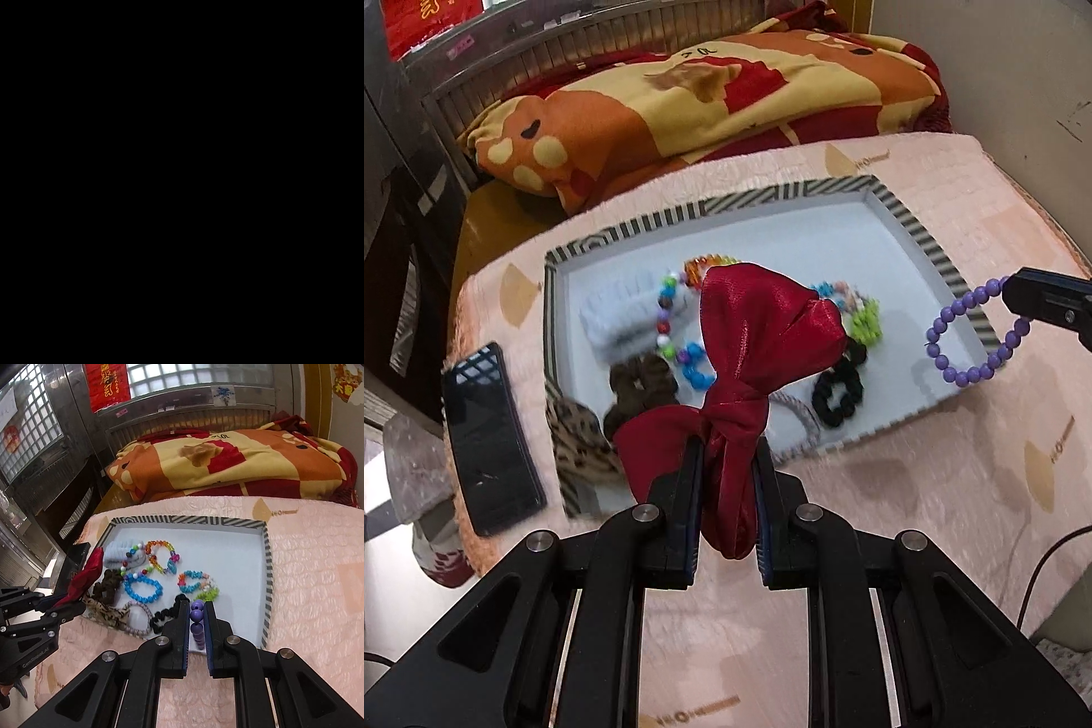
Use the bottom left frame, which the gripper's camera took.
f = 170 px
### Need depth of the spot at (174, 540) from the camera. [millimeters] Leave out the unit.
337

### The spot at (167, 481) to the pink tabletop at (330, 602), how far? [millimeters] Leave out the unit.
402

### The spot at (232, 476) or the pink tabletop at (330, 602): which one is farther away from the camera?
spot at (232, 476)

